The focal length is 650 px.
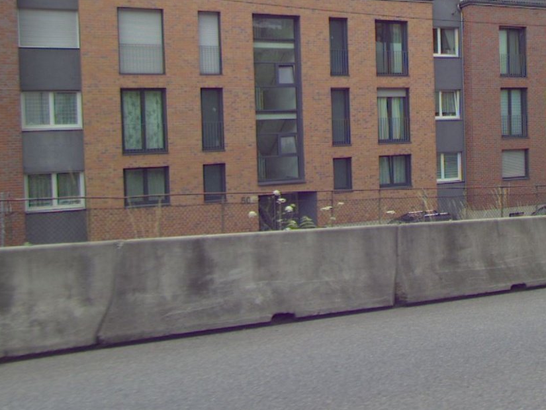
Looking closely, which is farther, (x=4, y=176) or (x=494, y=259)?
(x=4, y=176)

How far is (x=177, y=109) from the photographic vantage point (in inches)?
952

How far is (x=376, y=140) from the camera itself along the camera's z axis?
27.1 metres

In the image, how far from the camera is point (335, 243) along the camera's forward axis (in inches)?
266

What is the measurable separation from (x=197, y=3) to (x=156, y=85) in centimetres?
327

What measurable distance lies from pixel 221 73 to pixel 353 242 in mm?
18642

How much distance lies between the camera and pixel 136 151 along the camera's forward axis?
940 inches

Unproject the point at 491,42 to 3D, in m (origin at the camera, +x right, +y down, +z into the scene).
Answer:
(9.99, -7.11, 28.63)

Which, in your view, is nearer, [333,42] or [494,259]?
[494,259]

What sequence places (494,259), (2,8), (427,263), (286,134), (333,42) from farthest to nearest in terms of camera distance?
(286,134), (333,42), (2,8), (494,259), (427,263)

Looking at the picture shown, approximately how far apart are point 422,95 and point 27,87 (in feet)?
51.4

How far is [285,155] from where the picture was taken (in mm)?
28082

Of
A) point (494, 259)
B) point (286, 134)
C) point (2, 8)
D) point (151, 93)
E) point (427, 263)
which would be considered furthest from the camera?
point (286, 134)

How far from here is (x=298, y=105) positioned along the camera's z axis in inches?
1030

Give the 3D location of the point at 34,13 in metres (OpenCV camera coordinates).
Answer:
(-8.31, -6.45, 23.11)

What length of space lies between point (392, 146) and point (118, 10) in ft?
40.4

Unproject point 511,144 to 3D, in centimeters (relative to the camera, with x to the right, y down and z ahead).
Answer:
(1126, -271, 2984)

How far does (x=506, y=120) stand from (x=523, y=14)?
488 centimetres

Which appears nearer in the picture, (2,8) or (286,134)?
(2,8)

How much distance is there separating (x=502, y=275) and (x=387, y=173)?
807 inches

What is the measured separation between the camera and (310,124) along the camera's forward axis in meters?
26.0

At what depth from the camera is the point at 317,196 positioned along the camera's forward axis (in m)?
26.4

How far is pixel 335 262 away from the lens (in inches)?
266
